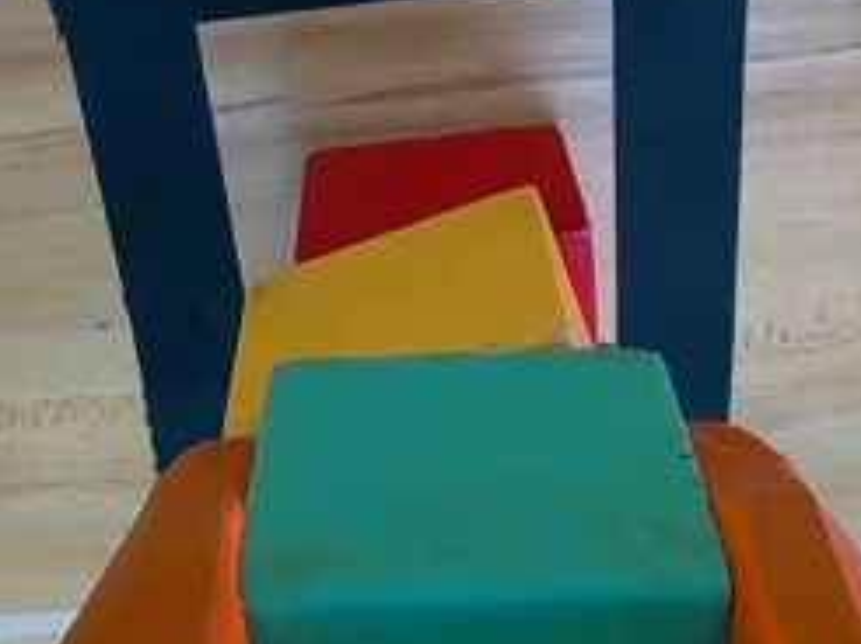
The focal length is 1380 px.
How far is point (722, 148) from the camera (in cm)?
21.6
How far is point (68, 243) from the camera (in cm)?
22.4
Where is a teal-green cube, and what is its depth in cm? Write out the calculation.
Position in the image: (481, 540)
Opposite edges: (247, 607), (729, 588)
Apparent size = sqrt((729 - 247)^2 + (607 - 588)^2) = 482 px
Real size: about 3.8 cm
Depth = focal length * real size / apparent size = 1380 * 3.8 / 482 = 10.9 cm
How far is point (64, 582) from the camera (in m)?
0.261
